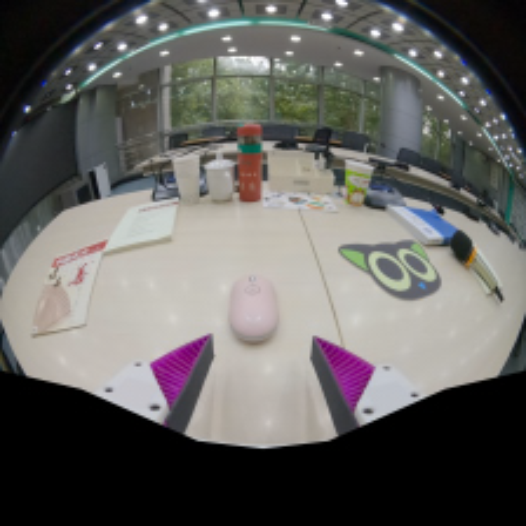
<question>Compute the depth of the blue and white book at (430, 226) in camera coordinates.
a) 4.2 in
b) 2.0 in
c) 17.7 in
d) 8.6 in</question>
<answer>c</answer>
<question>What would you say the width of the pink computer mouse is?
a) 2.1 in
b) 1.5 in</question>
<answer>a</answer>
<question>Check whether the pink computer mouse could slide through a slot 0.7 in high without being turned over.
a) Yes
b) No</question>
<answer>b</answer>
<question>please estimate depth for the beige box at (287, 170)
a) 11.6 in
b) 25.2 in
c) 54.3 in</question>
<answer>b</answer>
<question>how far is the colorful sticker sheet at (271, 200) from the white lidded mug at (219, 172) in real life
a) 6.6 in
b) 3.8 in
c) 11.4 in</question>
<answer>a</answer>
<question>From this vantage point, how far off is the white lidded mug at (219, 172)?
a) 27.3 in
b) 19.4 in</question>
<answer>b</answer>
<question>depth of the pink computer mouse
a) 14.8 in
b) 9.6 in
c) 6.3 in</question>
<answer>b</answer>
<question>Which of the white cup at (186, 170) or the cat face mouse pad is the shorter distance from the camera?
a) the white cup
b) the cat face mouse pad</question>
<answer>b</answer>
